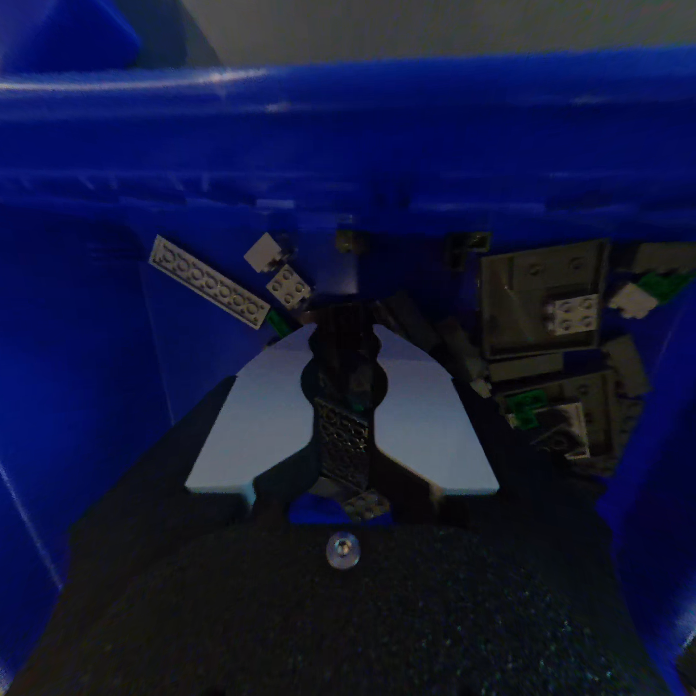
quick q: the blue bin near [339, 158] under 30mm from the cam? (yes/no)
No.
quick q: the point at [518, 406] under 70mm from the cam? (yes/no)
No.
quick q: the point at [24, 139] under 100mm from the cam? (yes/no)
Yes.
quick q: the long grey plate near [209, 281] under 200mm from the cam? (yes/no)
Yes.
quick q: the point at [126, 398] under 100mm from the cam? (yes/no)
No.
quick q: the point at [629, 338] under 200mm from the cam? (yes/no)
Yes.
